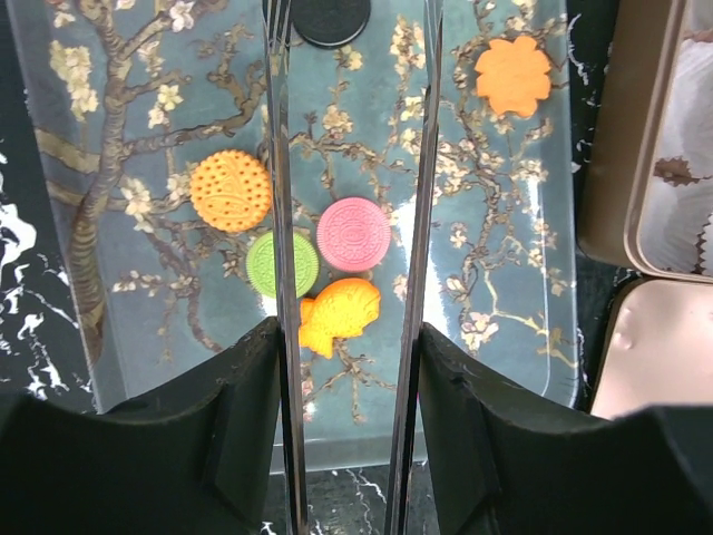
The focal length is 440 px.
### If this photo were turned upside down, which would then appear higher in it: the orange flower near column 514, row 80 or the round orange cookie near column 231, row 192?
The round orange cookie.

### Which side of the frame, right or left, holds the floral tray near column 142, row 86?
Left.

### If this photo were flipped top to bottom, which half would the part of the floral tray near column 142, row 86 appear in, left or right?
Left.

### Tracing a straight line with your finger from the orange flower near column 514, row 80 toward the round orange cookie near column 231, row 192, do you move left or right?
Left.

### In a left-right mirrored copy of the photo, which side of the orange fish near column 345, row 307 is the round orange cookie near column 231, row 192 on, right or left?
Right.

